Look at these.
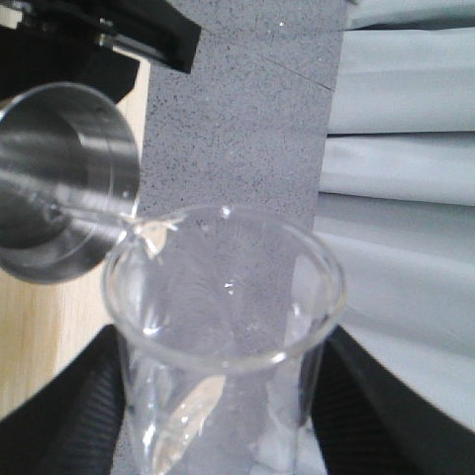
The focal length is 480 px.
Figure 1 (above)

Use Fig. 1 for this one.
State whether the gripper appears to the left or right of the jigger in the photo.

Right

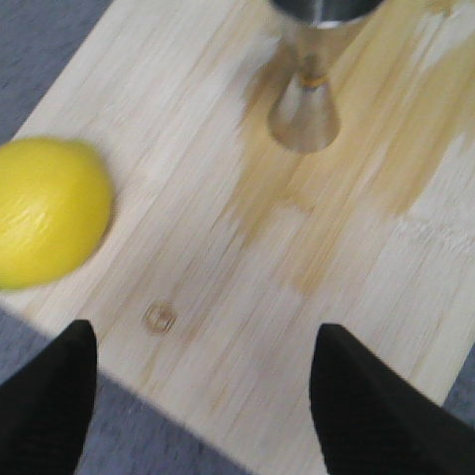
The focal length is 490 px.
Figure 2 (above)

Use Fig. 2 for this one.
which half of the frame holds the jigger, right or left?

Right

